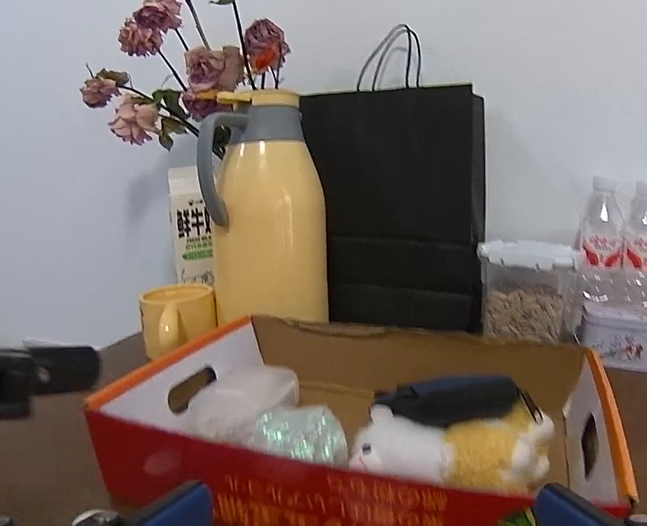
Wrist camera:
Input: What's the length of the vector from the shiny green roll at (302, 435) to the spot at pixel (518, 78)?
(1) 40.9 cm
(2) 58.7 cm
(3) 28.4 cm
Output: 2
Input: Is the spot at pixel (558, 372) more in the foreground than the shiny green roll at (302, 435)?
(1) No
(2) Yes
Output: 1
Input: Say the depth of the spot at pixel (195, 104).
(1) 272.2 cm
(2) 130.7 cm
(3) 62.8 cm
Output: 3
Input: Between the spot at pixel (518, 78) and the spot at pixel (377, 344), which is nearer the lens?
(1) the spot at pixel (377, 344)
(2) the spot at pixel (518, 78)
Output: 1
Input: please estimate depth for the spot at pixel (91, 248)
(1) 64.0 cm
(2) 106.3 cm
Output: 2
Input: Can you tell how far the spot at pixel (521, 133) is from the camera?
(1) 370.9 cm
(2) 207.6 cm
(3) 65.0 cm
(4) 116.2 cm
Output: 3
Input: What's the spatial distance between the spot at pixel (558, 372) and the spot at pixel (581, 284)?
(1) 115.5 cm
(2) 52.9 cm
(3) 11.1 cm
(4) 24.2 cm
Output: 4
